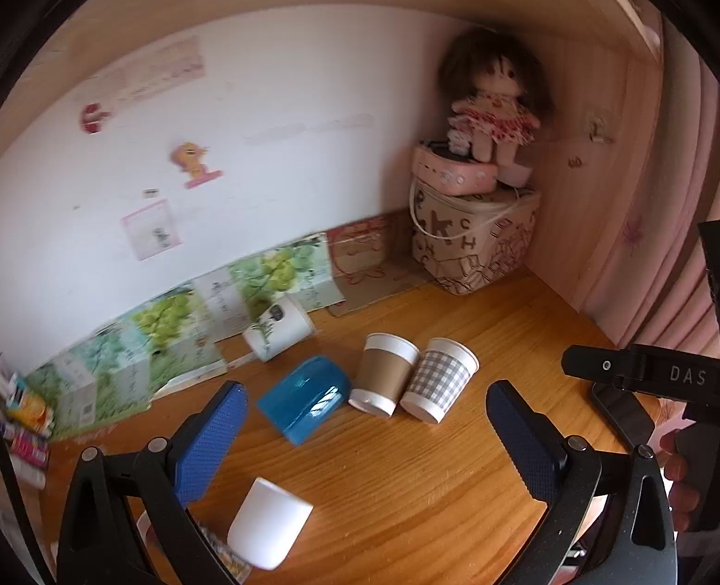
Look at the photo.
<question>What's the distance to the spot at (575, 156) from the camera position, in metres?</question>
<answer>0.305 metres</answer>
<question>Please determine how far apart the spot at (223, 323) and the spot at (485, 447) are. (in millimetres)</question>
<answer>426 millimetres</answer>
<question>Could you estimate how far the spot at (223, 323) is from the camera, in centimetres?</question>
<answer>43.5 centimetres</answer>
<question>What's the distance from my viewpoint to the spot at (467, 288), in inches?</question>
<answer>17.4 inches</answer>
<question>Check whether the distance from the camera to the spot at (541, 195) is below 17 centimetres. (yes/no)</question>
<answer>No</answer>
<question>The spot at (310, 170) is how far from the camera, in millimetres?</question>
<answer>358 millimetres</answer>
